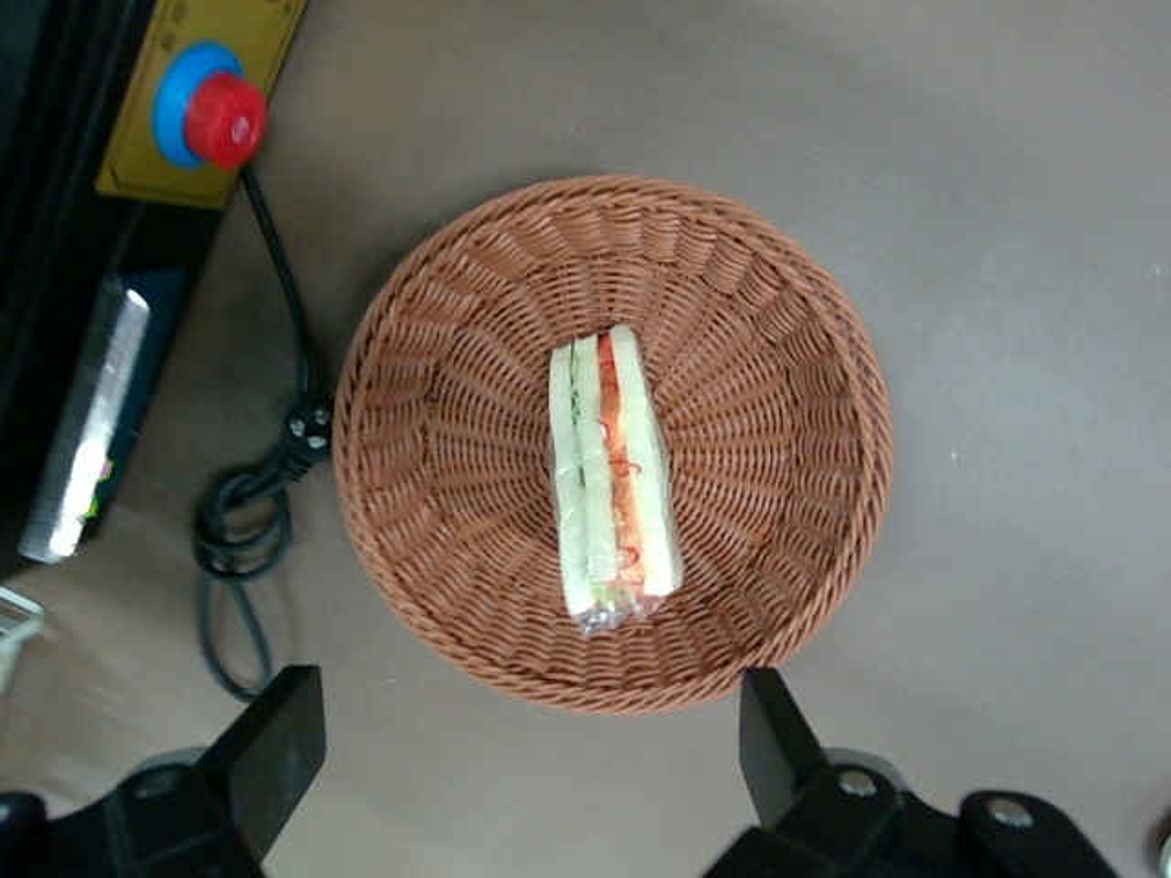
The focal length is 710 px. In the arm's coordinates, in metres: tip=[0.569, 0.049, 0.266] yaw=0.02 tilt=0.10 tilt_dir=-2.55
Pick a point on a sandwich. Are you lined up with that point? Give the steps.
Sandwich: pixel (612, 481)
Going straight down, the gripper lands at: (592, 479)
Offset right in the image: about 0.009 m
Offset up in the image: about 0.000 m
Image right, in the arm's axes = (cos(yaw), sin(yaw)) = (cos(0.02), sin(0.02)) = (1.000, 0.020)
Image up, in the arm's axes = (-sin(yaw), cos(yaw)) = (-0.020, 1.000)
Move = offset right * image right + offset up * image up = 0.009 * (1.000, 0.020) + 0.000 * (-0.020, 1.000) = (0.009, 0.000) m
Target = tip + move = (0.569, 0.049) + (0.009, 0.000) = (0.578, 0.049) m
Length of the move = sqrt(0.009^2 + 0.000^2) = 0.009 m
Lined up (within 0.02 m)? 0.009 < 0.02, so yes
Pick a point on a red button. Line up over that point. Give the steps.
Red button: pixel (202, 110)
Going straight down, the gripper lands at: (592, 479)
Offset right in the image: about -0.172 m
Offset up in the image: about 0.166 m
Image right, in the arm's axes = (cos(yaw), sin(yaw)) = (cos(0.02), sin(0.02)) = (1.000, 0.020)
Image up, in the arm's axes = (-sin(yaw), cos(yaw)) = (-0.020, 1.000)
Move = offset right * image right + offset up * image up = -0.172 * (1.000, 0.020) + 0.166 * (-0.020, 1.000) = (-0.175, 0.163) m
Target = tip + move = (0.569, 0.049) + (-0.175, 0.163) = (0.394, 0.212) m
Length of the move = sqrt((-0.175)^2 + 0.163^2) = 0.239 m
Lined up before the move (within 0.02 m)? 0.239 >= 0.02, so no
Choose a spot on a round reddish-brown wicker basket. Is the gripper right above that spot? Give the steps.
Round reddish-brown wicker basket: pixel (421, 366)
Going straight down, the gripper lands at: (592, 479)
Offset right in the image: about -0.102 m
Offset up in the image: about 0.046 m
Image right, in the arm's axes = (cos(yaw), sin(yaw)) = (cos(0.02), sin(0.02)) = (1.000, 0.020)
Image up, in the arm's axes = (-sin(yaw), cos(yaw)) = (-0.020, 1.000)
Move = offset right * image right + offset up * image up = -0.102 * (1.000, 0.020) + 0.046 * (-0.020, 1.000) = (-0.103, 0.044) m
Target = tip + move = (0.569, 0.049) + (-0.103, 0.044) = (0.466, 0.093) m
Length of the move = sqrt((-0.103)^2 + 0.044^2) = 0.112 m
Lined up (within 0.02 m)? 0.112 >= 0.02, so no
